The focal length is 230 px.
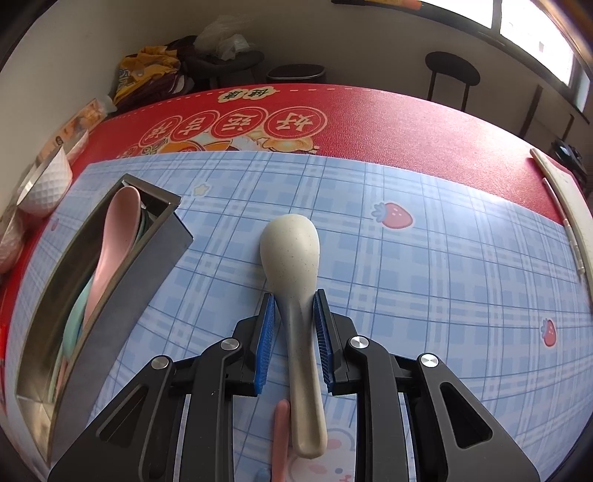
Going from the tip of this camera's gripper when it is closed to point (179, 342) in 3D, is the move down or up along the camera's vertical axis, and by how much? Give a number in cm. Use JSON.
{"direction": "down", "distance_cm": 2.3}

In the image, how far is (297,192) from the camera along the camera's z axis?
0.173 metres

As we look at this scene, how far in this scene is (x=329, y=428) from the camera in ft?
0.296

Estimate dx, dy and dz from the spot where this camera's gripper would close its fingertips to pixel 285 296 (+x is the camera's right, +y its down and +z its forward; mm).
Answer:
(-5, -11, -14)

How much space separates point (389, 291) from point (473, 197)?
132 millimetres

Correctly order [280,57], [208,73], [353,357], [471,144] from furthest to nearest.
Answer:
[280,57] → [208,73] → [471,144] → [353,357]

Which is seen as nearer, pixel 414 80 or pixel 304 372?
pixel 304 372

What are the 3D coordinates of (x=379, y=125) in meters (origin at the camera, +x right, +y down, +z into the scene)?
(0.098, -0.136, 0.219)

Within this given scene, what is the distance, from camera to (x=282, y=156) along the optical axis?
19.8cm

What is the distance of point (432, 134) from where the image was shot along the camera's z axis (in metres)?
0.208

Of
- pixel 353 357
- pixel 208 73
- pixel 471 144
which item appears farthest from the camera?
pixel 208 73

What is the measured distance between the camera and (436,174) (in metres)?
0.174

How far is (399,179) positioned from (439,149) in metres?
0.087

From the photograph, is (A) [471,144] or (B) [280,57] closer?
(A) [471,144]

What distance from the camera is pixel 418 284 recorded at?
125 millimetres

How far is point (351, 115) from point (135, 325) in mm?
298

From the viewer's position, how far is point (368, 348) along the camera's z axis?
0.073m

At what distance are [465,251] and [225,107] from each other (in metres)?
0.337

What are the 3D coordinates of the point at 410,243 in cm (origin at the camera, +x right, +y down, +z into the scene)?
(8.0, -0.2, 14.1)

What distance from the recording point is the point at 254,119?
9.69 inches

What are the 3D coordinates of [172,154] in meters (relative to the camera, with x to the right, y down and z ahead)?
(-0.143, -0.110, 0.230)

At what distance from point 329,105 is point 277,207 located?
0.184 m

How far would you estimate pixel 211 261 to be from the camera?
14.8cm

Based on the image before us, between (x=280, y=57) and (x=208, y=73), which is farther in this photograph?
(x=280, y=57)

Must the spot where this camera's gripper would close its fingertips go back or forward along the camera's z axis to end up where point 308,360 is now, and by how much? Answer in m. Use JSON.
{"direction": "back", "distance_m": 0.024}

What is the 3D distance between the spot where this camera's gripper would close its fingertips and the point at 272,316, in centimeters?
2.7

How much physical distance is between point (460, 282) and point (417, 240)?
0.142 ft
